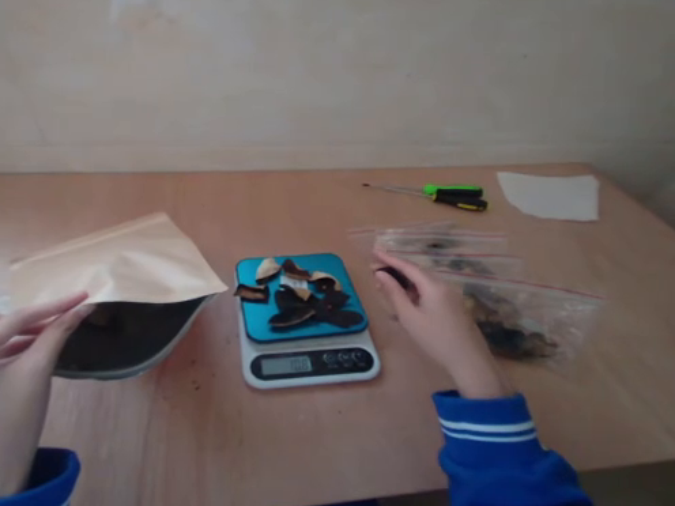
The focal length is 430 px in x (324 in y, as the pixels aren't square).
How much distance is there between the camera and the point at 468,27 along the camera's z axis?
1.713 feet

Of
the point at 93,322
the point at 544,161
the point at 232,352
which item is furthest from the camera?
the point at 544,161

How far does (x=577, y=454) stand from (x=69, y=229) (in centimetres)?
60.5

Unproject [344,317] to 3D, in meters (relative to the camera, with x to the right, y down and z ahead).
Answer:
(0.003, 0.085, 0.486)

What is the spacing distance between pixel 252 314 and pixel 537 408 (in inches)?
11.64

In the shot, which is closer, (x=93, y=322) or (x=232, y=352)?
(x=93, y=322)

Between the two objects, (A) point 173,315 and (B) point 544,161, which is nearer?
(A) point 173,315

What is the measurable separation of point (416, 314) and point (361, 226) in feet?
0.88

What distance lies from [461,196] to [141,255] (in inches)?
19.89

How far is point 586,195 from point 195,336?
67.0 cm

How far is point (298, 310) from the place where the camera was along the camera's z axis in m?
0.47

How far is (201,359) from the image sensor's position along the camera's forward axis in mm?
461

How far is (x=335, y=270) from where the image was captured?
531 millimetres

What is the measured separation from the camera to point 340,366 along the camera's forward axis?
0.47 meters

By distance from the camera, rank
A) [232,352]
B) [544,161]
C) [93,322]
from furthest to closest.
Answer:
[544,161], [232,352], [93,322]

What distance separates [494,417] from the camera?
0.36 m

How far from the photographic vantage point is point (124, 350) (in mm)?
429

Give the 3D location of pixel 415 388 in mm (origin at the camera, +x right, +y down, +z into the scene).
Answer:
(69, 168, 490)

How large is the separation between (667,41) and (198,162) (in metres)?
0.74

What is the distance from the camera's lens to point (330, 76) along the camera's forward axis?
0.54m

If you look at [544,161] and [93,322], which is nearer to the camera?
[93,322]

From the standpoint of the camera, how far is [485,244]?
1.925 ft

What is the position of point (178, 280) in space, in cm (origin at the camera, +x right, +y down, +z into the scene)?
(-12.7, 2.9, 34.5)
